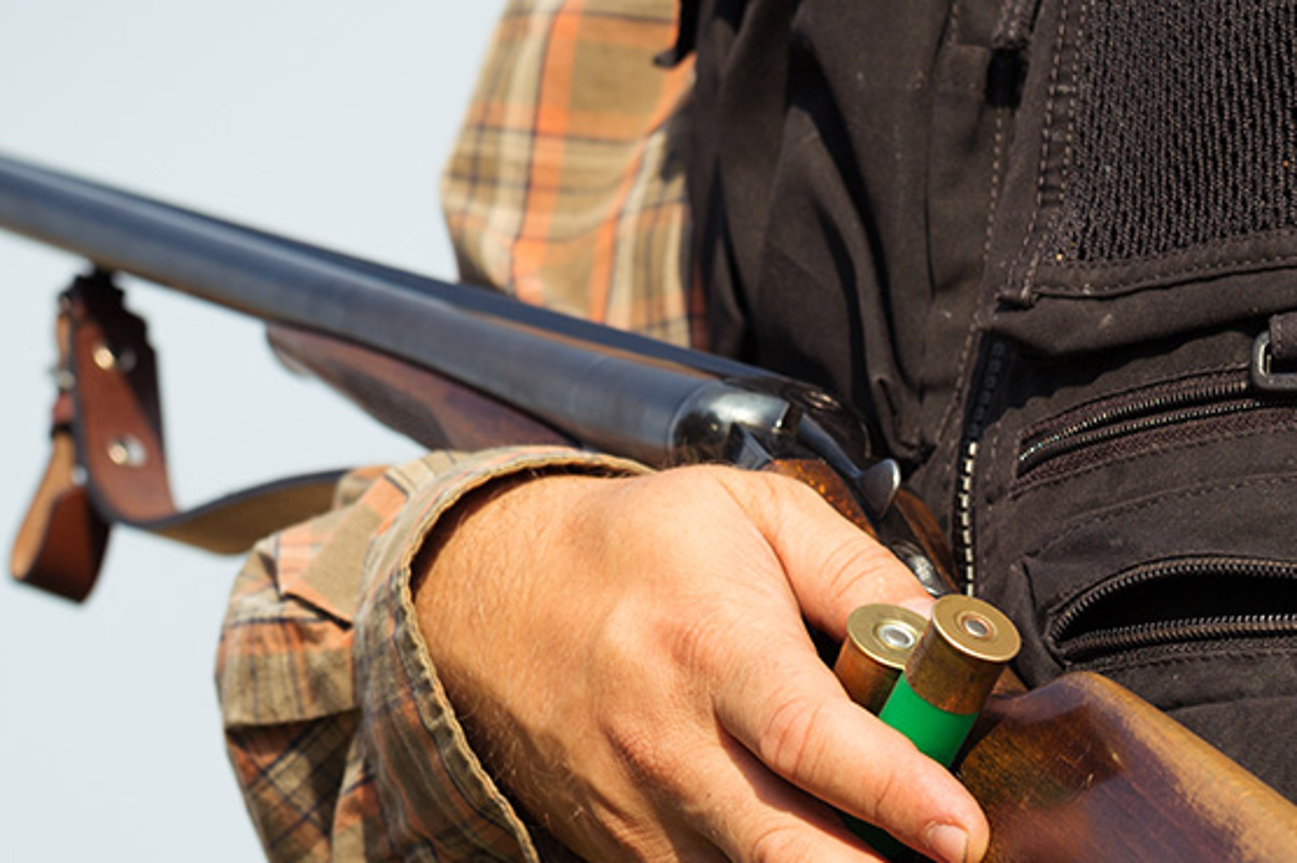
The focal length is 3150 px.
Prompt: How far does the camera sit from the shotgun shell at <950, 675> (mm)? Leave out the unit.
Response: 916

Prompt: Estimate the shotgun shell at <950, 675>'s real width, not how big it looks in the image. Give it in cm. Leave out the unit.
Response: 2.4

